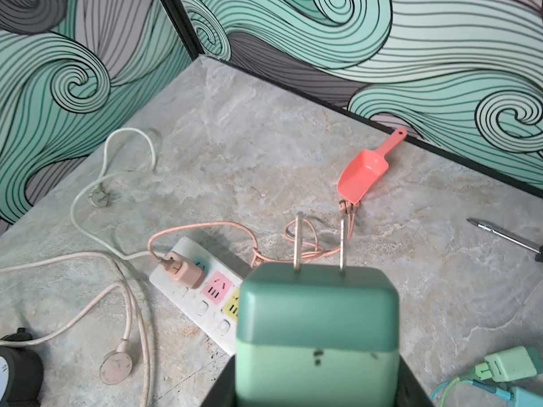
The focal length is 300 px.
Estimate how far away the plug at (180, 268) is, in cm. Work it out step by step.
True size ≈ 6.2 cm
Edge pixels: (162, 259), (202, 280)
Apparent size = √((202 - 162)² + (280 - 259)²) = 45 px
Distance from the camera = focal length × true size / apparent size = 300 × 6.2 / 45 = 41.3 cm
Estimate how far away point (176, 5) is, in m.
0.680
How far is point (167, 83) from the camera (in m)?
0.761
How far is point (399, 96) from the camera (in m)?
0.511
